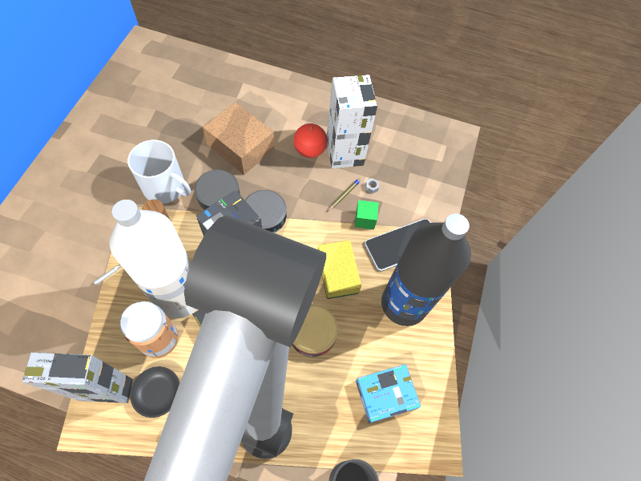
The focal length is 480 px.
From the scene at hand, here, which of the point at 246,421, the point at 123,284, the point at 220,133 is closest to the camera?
the point at 246,421

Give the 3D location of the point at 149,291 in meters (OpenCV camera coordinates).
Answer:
(-0.258, 0.077, 0.720)

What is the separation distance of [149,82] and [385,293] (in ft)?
2.343

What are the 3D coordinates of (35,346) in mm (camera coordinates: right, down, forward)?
(-485, 181, 812)

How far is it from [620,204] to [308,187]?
578 mm

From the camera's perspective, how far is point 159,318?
724 millimetres

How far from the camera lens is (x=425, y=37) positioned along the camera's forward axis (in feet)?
6.805

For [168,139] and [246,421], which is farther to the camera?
[168,139]

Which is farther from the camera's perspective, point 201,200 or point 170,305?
point 201,200

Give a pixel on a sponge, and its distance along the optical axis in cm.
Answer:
(340, 270), 85.9 cm

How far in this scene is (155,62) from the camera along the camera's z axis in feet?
3.625

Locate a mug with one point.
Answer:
(155, 163)

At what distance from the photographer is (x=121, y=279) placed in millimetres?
870

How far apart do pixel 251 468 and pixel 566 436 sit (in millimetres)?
513

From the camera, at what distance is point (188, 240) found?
91.1cm

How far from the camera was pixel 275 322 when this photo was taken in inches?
10.57

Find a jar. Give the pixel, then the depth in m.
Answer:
[149, 329], 0.716 m

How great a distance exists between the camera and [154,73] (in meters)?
1.091

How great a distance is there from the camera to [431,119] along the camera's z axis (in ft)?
3.525

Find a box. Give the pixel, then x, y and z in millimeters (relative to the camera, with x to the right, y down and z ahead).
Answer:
[239,138], at (-162, -204, 951)

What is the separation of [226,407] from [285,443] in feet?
1.663
